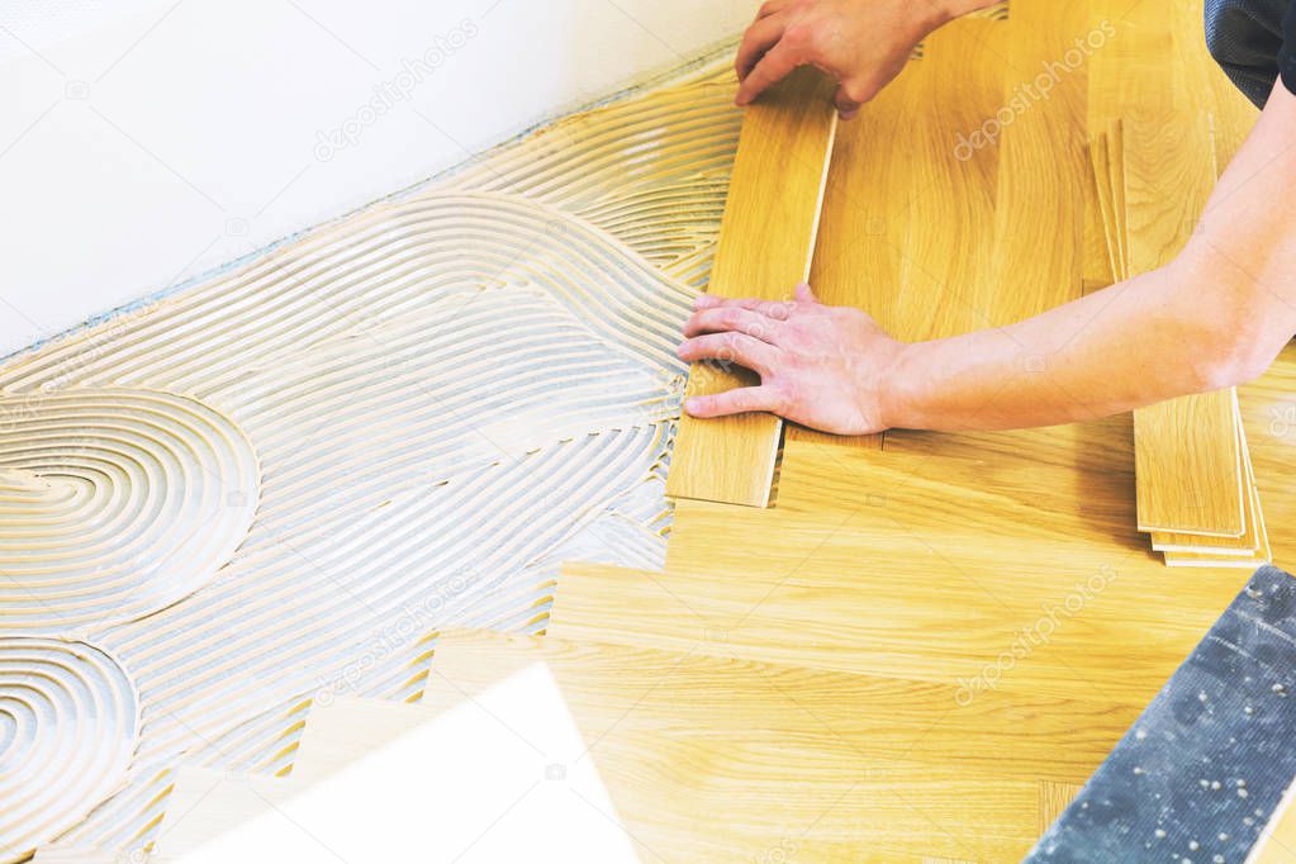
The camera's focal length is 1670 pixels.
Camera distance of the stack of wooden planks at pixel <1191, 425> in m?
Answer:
1.31 meters
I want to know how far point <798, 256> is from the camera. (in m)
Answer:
1.40 meters
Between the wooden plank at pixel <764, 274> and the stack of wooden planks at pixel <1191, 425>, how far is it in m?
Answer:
0.36 meters
